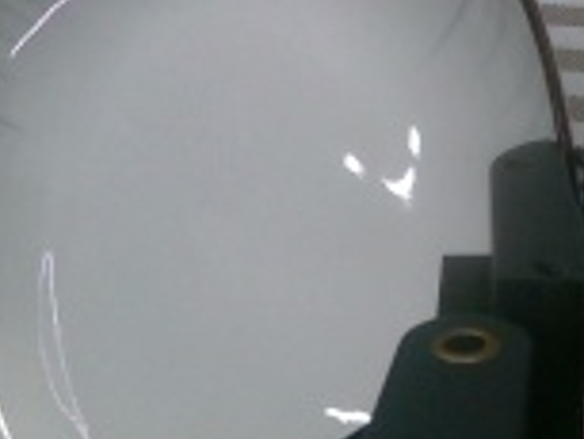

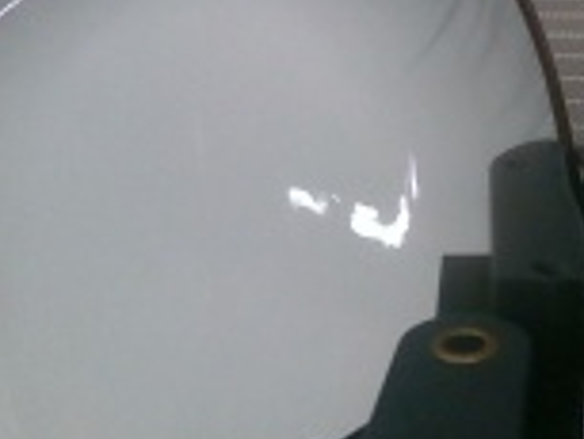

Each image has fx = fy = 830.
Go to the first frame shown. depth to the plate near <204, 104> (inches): 7.6
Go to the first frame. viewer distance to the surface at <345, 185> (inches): 6.9
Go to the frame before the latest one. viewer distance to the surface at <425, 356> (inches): 2.8
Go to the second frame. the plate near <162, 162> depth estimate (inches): 7.6
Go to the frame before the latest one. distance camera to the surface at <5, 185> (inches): 8.4
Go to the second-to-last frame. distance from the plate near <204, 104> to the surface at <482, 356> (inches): 5.2
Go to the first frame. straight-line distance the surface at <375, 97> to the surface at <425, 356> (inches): 4.2
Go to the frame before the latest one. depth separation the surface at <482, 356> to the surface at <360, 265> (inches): 4.1
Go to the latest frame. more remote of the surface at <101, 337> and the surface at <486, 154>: surface at <101, 337>
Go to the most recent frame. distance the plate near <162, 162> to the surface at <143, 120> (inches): 0.4
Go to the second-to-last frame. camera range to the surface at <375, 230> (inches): 6.7
